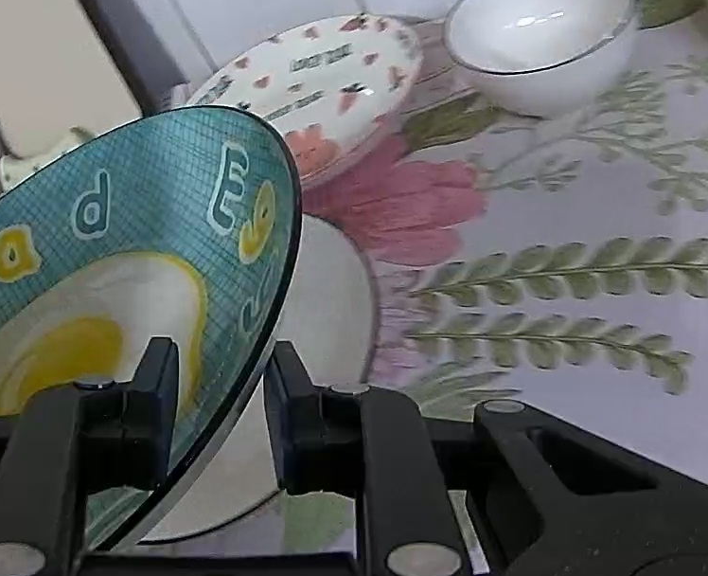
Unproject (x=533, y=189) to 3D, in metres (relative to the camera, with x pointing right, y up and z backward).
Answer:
(0.100, 0.051, -0.380)

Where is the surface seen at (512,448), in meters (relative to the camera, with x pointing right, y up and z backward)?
(0.020, -0.020, -0.087)

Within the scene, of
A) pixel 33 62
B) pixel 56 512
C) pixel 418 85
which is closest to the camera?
pixel 56 512

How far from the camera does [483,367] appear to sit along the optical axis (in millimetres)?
323

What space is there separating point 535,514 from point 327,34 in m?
0.508

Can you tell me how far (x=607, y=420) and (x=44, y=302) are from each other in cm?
22.6

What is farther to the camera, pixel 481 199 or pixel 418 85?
pixel 418 85

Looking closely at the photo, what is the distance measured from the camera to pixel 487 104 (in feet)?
1.447

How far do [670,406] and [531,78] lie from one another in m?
0.181

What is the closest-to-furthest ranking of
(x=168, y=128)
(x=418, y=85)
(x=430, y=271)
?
1. (x=168, y=128)
2. (x=430, y=271)
3. (x=418, y=85)

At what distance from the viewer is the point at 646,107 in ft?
1.259

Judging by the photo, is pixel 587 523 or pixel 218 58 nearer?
pixel 587 523

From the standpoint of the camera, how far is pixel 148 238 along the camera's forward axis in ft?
0.726

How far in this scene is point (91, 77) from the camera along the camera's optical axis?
1.826 ft

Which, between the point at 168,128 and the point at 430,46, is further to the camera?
the point at 430,46

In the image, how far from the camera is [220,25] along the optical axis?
56.8cm

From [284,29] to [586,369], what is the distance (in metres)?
0.400

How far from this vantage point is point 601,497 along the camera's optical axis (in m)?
0.072

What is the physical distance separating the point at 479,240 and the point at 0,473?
324 mm

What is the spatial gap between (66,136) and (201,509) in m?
0.409

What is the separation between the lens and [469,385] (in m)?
0.320

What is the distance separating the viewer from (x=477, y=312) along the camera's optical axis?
0.344m

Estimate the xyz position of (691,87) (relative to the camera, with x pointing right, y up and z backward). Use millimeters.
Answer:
(208, 111, -380)
